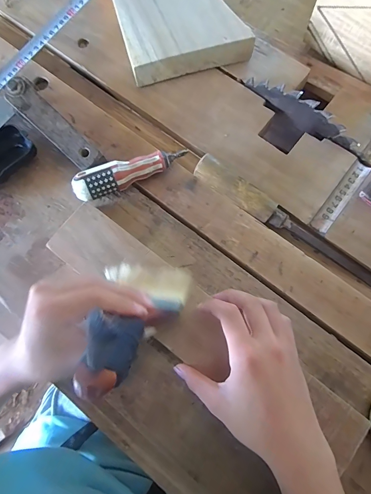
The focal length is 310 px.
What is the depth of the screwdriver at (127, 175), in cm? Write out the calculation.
Edges: (72, 190), (188, 151)
Real size parallel to the image plane ≈ 14.7 cm
Apparent size = √((188 - 72)² + (190 - 151)²) = 122 px
Distance = focal length × real size / apparent size = 310 × 14.7 / 122 = 37.4 cm
